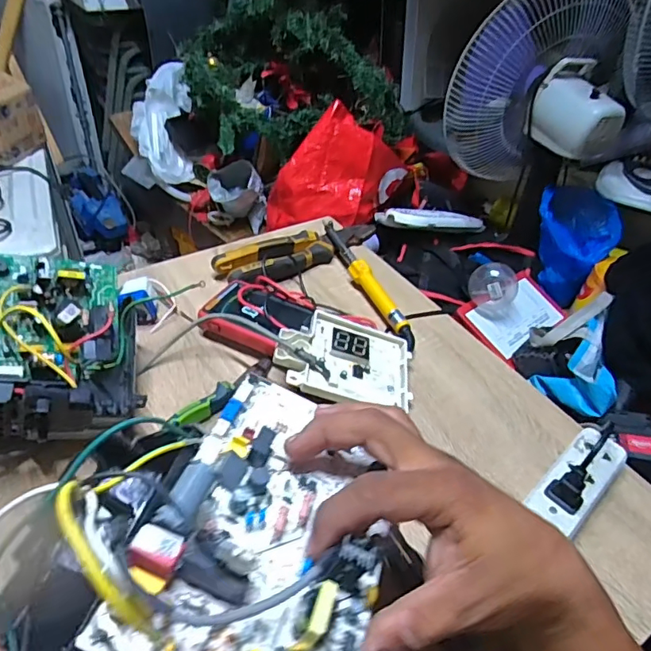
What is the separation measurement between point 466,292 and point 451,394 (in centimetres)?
60.3

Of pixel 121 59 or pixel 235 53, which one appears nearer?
pixel 235 53

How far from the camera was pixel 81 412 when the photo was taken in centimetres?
42.1

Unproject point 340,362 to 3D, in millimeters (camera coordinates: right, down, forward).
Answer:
(15, 36, 500)

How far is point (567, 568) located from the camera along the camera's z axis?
0.282m

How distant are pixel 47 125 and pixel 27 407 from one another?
1685 mm

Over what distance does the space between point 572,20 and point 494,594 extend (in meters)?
0.972

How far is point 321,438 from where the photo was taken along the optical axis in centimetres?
29.1

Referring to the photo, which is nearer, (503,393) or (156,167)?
(503,393)

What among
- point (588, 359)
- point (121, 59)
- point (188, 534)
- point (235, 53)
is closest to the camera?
point (188, 534)

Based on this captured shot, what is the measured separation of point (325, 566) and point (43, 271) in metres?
0.379

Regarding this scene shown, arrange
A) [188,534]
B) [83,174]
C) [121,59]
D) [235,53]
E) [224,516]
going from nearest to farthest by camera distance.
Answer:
1. [188,534]
2. [224,516]
3. [235,53]
4. [121,59]
5. [83,174]

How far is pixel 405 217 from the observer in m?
1.149

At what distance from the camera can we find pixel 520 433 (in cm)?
49.4

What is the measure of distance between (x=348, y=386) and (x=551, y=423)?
0.680 ft

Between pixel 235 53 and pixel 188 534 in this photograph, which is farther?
pixel 235 53

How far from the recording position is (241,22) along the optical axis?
1.258 metres

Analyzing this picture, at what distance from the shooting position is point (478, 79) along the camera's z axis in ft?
3.068

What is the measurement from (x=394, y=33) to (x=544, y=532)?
3.915ft

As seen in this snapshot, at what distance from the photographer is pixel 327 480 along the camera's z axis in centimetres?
30.5

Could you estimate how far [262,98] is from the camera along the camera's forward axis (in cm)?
125.4

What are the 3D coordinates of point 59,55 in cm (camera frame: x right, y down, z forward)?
(-85.0, -86.7, 167.5)

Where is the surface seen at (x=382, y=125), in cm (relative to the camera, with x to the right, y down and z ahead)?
(12.6, -44.2, 113.5)
